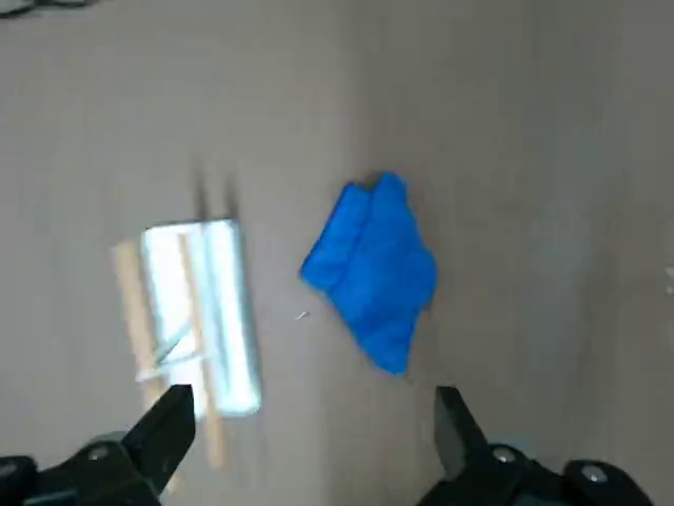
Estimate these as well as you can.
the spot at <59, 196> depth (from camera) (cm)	46.4
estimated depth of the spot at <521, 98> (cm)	45.0
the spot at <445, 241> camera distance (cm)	48.0
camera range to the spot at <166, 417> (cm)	12.0
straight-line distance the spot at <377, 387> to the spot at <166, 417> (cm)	41.9
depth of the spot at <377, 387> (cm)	51.1
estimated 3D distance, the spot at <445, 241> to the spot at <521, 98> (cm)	17.8
